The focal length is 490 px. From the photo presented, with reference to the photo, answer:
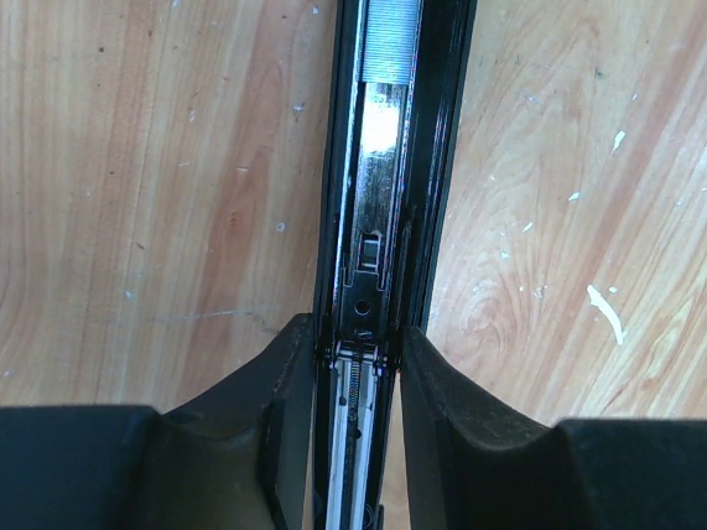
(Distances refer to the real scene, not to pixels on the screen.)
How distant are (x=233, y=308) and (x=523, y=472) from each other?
0.474 ft

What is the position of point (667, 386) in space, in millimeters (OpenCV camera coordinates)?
(145, 56, 218)

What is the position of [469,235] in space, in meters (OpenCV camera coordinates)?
(0.043, -0.011, 0.180)

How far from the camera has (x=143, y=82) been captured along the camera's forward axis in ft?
0.484

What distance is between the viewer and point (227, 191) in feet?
0.528

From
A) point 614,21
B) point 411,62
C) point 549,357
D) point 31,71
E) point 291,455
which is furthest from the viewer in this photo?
point 549,357

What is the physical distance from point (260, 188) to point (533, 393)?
142 millimetres

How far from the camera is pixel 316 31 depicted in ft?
0.499

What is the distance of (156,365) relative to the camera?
0.173 meters

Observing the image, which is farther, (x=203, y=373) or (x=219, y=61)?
(x=203, y=373)

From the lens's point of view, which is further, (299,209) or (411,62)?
(299,209)

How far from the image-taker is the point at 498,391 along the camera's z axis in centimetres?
20.2

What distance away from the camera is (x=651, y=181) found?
187mm

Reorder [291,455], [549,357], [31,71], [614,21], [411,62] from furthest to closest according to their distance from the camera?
1. [549,357]
2. [614,21]
3. [31,71]
4. [411,62]
5. [291,455]

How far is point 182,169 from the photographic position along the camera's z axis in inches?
6.17

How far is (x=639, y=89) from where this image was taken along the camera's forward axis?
0.176 metres

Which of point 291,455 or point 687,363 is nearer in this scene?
point 291,455

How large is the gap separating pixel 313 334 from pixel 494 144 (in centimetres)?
9.5

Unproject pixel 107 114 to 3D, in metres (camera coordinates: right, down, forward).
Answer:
(-0.075, -0.046, 0.148)

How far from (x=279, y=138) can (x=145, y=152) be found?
42mm

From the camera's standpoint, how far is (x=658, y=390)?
0.714ft

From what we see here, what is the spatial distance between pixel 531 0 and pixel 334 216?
10.5 cm

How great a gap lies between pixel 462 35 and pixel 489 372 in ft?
0.434
